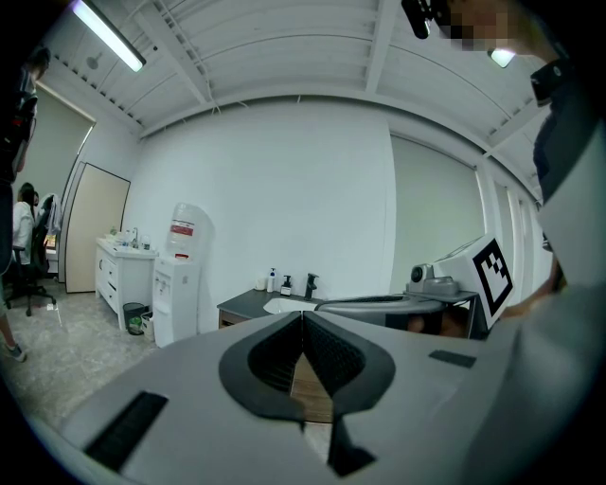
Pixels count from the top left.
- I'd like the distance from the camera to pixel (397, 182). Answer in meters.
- 1.180 meters
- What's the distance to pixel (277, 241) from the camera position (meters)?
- 1.092 meters
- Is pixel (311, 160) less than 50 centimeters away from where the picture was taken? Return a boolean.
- false
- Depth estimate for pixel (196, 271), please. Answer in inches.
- 41.7 inches
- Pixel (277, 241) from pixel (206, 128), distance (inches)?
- 72.0 inches
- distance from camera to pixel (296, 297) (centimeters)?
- 97.5 centimeters
